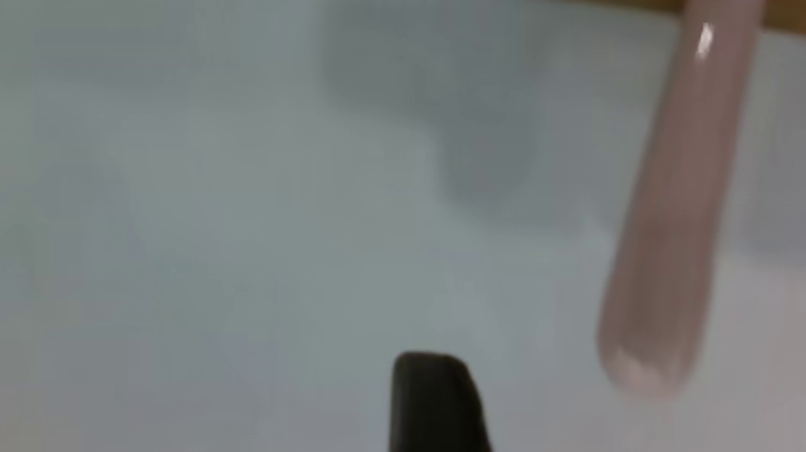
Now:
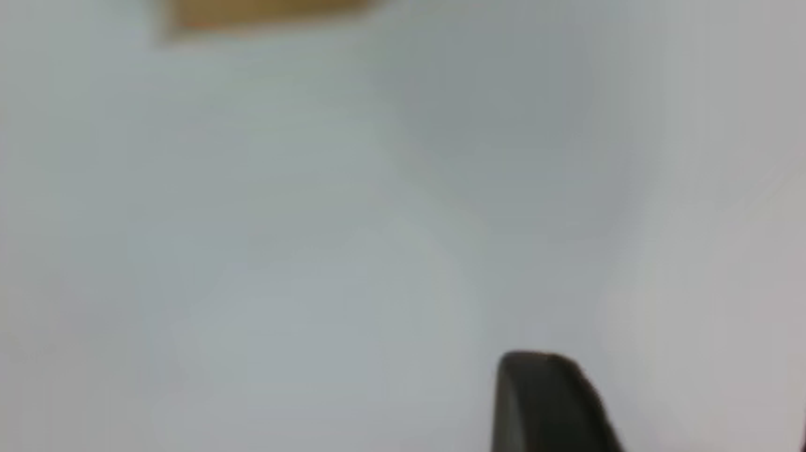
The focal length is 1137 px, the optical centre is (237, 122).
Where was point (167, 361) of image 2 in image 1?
out of view
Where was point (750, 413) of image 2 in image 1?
out of view
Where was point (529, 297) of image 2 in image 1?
out of view
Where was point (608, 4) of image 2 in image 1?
out of view
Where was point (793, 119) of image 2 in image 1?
out of view
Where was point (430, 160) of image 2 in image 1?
out of view
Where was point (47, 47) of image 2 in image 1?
out of view
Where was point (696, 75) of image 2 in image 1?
out of view
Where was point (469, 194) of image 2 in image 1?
out of view
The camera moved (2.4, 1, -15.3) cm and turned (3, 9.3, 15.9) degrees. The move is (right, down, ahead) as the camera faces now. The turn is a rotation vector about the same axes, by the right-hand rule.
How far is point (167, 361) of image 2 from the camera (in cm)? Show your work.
Same point in image 1: out of view, so can't triangulate
Estimated depth ~ 40.3 cm
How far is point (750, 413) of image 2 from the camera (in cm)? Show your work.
Same point in image 1: out of view, so can't triangulate
Estimated depth ~ 41.6 cm
